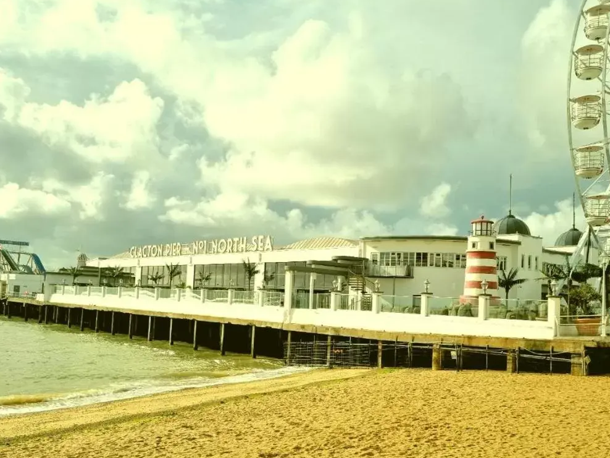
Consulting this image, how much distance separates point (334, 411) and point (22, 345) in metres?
34.9

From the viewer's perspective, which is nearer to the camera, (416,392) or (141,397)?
(416,392)

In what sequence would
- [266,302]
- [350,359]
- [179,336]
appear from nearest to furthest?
[350,359] → [266,302] → [179,336]

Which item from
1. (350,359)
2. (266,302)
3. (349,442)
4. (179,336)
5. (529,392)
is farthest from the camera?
(179,336)

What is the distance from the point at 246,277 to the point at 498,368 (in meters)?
41.8

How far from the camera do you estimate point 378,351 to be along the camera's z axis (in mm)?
26261

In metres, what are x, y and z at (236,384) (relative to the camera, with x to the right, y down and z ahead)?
(-2.60, 5.94, 23.15)

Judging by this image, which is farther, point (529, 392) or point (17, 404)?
point (17, 404)

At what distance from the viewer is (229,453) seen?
10.8 m

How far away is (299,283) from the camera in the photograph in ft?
182

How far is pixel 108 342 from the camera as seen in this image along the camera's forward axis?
4741 centimetres

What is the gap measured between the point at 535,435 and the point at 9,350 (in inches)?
1443

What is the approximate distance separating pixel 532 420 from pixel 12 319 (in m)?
77.9

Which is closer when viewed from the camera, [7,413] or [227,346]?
[7,413]

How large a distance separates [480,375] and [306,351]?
39.4 ft

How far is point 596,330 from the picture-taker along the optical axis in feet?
73.9

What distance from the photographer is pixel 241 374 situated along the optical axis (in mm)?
28008

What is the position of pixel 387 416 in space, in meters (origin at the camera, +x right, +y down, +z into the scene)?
(1.87, 4.24, 13.62)

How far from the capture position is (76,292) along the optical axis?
208 ft

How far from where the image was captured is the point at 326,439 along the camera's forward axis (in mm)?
11640

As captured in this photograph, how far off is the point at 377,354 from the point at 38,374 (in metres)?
15.6

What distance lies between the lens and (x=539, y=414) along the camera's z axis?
1349cm

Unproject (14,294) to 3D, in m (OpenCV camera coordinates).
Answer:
(-37.40, 8.47, 79.49)
